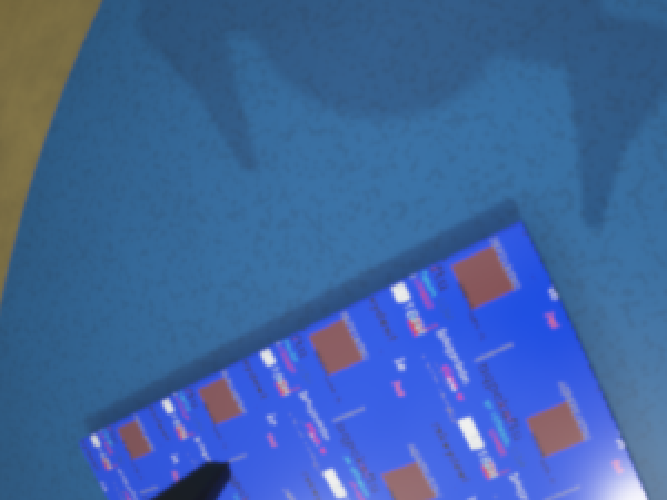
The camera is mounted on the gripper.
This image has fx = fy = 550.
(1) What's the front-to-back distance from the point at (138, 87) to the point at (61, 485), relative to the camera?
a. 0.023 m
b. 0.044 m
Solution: b. 0.044 m
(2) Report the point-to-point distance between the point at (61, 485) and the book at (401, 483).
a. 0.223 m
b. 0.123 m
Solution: a. 0.223 m
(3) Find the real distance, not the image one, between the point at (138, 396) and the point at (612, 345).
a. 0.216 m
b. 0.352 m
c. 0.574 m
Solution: a. 0.216 m
